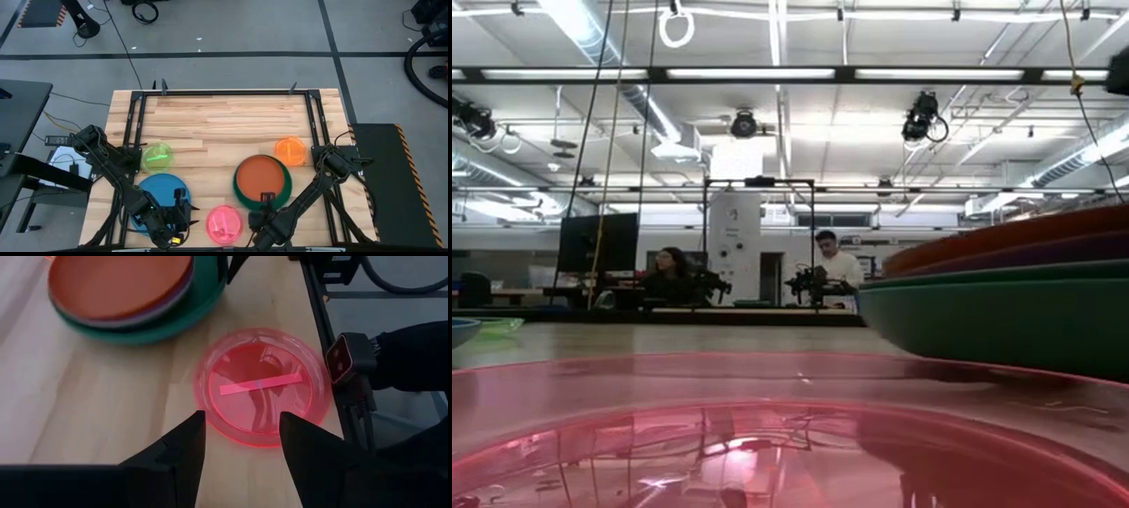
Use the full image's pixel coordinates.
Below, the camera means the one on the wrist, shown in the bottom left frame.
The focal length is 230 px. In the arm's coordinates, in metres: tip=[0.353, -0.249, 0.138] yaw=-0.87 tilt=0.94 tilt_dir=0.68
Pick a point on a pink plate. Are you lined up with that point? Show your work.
Pink plate: at (260, 385)
Where the gripper would land if lowered straight down: (234, 480)
Error right in the picture ≈ 0.033 m
Error up in the picture ≈ 0.106 m
Picture right, in the arm's axes = (cos(yaw), sin(yaw)) = (cos(-0.87), sin(-0.87)) = (0.645, -0.764)
Picture up, in the arm's axes = (-sin(yaw), cos(yaw)) = (0.764, 0.645)
Move = error right × picture right + error up × picture up = 0.033 × (0.645, -0.764) + 0.106 × (0.764, 0.645) = (0.102, 0.043) m
Goal = tip + move = (0.353, -0.249) + (0.102, 0.043) = (0.455, -0.206) m
Distance to move = √(0.102² + 0.043²) = 0.111 m
Lined up (within 0.02 m)? 0.111 ≥ 0.02, so no
